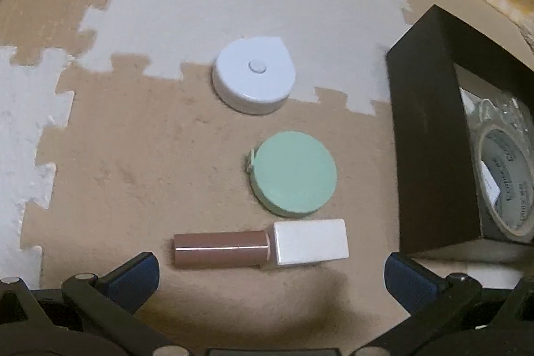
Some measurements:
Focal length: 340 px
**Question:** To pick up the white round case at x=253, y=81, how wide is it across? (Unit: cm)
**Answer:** 5.4 cm

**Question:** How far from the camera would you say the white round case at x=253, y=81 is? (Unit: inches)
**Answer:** 8.0 in

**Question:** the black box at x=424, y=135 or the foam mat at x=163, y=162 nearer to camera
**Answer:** the foam mat

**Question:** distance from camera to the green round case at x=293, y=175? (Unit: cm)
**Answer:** 19.3 cm

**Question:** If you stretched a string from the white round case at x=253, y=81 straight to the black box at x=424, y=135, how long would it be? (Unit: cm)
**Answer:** 11.8 cm

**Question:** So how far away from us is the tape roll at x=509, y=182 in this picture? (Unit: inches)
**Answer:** 9.2 in

